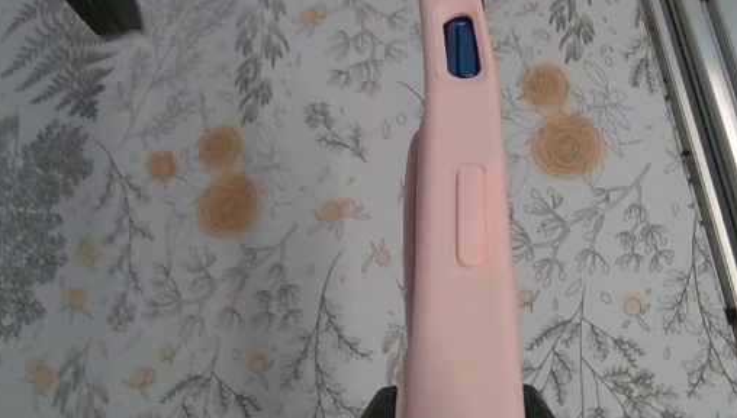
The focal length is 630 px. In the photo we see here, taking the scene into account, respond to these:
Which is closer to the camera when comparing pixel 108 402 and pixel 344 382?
pixel 344 382

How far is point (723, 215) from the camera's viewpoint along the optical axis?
0.313 metres

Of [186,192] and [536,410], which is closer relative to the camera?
[536,410]

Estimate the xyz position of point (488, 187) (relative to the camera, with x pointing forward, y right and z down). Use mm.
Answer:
(84, 16, -3)

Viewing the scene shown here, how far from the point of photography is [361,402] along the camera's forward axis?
33.3 centimetres

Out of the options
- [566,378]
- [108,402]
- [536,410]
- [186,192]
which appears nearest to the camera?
[536,410]

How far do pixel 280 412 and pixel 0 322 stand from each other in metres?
0.188

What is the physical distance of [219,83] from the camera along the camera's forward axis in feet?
1.373

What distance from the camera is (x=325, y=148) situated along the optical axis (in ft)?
1.261

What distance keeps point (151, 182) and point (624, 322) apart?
292 mm

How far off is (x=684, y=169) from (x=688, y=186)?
0.034ft

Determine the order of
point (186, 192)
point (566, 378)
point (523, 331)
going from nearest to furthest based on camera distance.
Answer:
point (566, 378)
point (523, 331)
point (186, 192)

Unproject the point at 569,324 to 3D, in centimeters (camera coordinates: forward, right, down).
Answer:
(31.7, 10.4, 6.0)

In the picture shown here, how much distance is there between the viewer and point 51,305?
1.310ft

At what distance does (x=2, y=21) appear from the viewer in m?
0.484

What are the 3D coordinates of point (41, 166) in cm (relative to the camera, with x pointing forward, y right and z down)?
(43.4, -21.0, -2.8)

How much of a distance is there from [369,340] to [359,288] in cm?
2.9

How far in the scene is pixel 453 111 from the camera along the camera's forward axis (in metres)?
0.095

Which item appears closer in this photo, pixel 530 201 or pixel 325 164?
pixel 530 201

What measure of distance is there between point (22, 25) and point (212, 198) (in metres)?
0.215

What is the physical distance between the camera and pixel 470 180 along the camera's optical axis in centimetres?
8.5

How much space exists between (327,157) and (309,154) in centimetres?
1.1

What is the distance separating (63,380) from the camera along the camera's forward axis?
382 mm
